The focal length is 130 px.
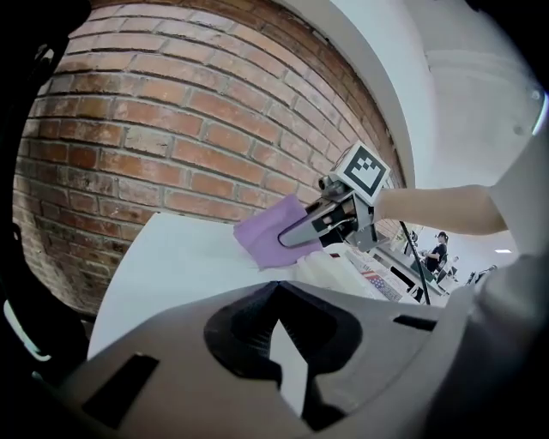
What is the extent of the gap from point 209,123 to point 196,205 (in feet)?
0.652

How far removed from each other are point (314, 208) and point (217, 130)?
0.274m

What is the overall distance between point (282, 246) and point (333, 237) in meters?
0.097

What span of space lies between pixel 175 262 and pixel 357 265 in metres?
0.522

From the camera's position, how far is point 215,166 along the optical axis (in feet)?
0.931

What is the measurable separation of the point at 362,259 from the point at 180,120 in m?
0.686

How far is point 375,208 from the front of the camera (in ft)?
0.527

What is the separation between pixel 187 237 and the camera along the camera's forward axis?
236 millimetres

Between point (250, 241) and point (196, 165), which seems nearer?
point (250, 241)

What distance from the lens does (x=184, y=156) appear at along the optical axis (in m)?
0.240

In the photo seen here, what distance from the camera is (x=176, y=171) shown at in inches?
9.65

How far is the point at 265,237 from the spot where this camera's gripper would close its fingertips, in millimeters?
98

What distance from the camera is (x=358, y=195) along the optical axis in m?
0.151

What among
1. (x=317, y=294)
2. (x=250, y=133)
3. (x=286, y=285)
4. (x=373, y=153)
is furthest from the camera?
(x=250, y=133)

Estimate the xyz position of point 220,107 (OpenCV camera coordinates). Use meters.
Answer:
(-0.124, -0.253, 0.227)

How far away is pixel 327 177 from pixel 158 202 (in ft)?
1.239

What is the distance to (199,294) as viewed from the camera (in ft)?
0.482

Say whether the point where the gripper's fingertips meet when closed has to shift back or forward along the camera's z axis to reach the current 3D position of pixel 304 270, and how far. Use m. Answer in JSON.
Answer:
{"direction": "forward", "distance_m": 0.075}

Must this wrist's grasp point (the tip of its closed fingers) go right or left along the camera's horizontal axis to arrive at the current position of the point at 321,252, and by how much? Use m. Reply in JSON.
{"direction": "right", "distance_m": 0.067}

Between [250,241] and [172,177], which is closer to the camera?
[250,241]

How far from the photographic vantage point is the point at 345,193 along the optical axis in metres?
0.162

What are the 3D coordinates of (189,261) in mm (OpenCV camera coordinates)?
(-145, 72, 188)

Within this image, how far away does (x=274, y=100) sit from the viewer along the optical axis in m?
0.266

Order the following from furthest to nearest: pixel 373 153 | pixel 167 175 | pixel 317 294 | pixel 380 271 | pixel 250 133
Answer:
pixel 380 271
pixel 250 133
pixel 167 175
pixel 373 153
pixel 317 294

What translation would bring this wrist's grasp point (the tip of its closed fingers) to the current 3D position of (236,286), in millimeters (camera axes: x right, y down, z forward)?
(-71, 55, 78)

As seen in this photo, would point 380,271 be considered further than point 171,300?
Yes

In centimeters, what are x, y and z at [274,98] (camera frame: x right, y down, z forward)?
(-0.5, -31.2, 26.2)
